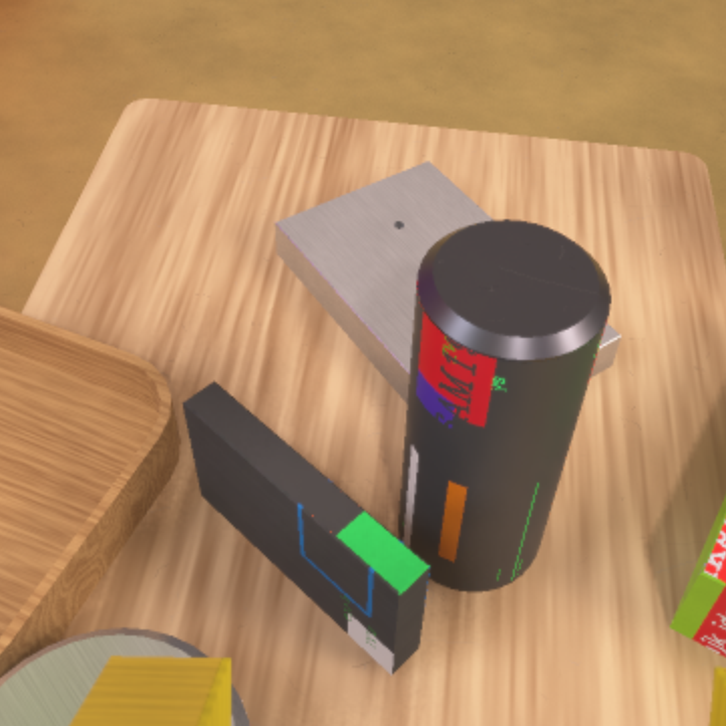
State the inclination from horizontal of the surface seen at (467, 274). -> 0°
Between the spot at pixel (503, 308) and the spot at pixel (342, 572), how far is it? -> 4.1 inches
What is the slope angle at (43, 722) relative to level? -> 0°
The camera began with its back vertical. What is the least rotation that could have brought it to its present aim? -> 50°
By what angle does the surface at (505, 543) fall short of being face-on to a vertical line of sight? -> 90°
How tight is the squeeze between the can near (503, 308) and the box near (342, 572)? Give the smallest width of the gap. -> 0.8 inches
